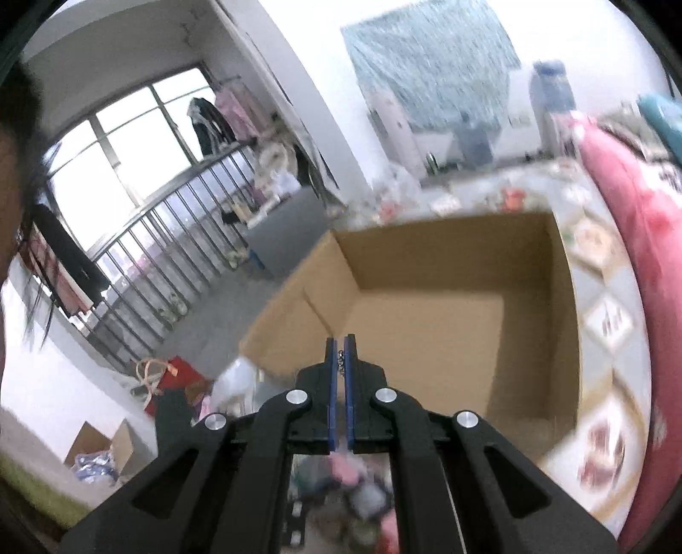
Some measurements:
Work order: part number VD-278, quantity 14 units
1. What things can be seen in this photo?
Cardboard boxes, a metal railing, hanging clothes, a red bag, a pink quilt, a patterned sheet and a large water jug are in view.
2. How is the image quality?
Soft and slightly blurry, with overexposed windows
3. checking depth order, the open cardboard box at (426, 341) or the railing at (170, 238) nearer the camera?
the open cardboard box
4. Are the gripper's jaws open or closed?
Closed
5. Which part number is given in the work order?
VD-278
